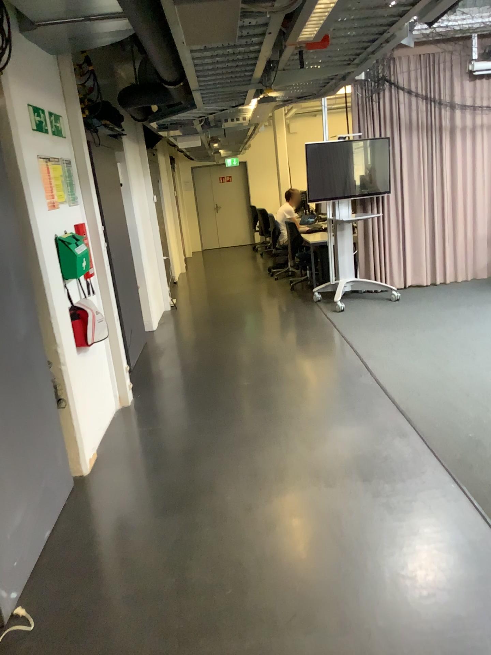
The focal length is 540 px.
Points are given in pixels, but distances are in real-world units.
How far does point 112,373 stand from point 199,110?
202 centimetres

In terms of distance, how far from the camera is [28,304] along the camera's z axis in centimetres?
264

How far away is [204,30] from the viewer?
6.01ft

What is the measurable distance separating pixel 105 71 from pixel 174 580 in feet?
10.6

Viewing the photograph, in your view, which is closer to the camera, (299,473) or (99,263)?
(299,473)

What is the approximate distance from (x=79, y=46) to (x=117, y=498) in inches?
106

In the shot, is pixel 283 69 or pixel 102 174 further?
pixel 102 174

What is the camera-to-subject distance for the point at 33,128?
2988mm

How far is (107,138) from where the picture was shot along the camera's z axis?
471 centimetres

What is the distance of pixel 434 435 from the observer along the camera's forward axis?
3.20 meters

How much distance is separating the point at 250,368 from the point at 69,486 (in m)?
2.06

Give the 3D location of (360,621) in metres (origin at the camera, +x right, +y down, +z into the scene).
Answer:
(0.42, 1.08, 1.95)

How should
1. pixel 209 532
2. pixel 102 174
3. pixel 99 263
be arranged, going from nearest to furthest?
pixel 209 532 → pixel 99 263 → pixel 102 174

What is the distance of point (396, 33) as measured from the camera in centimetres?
259

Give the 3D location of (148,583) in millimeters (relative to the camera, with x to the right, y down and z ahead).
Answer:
(-400, 1096, 2260)

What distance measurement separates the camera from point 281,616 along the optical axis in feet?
6.58

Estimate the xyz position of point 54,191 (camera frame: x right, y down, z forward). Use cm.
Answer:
(-113, -76, 321)

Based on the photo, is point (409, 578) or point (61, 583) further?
point (61, 583)

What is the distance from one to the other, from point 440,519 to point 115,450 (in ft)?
6.53

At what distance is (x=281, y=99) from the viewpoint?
12.8 ft

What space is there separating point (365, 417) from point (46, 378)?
6.57ft

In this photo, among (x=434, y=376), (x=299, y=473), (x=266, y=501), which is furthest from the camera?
(x=434, y=376)

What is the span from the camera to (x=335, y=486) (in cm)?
281
